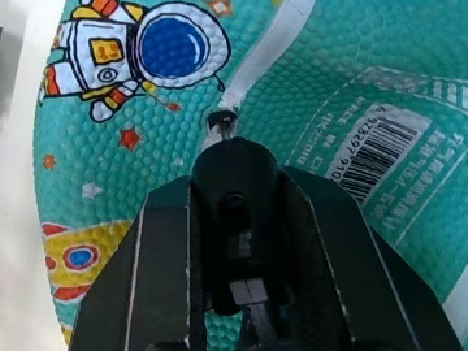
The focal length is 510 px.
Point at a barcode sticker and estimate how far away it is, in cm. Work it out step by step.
Position in the image: (389, 130)
Opposite edges: (354, 128), (398, 164)
Span in pixels = √((398 - 354)² + (164 - 128)²) = 57 px
True span ≈ 1.1 cm
Distance from the camera = focal length × true span / span in pixels = 510 × 1.1 / 57 = 9.8 cm
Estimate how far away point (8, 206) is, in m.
0.13
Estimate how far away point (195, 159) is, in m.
0.11
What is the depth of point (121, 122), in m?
0.11
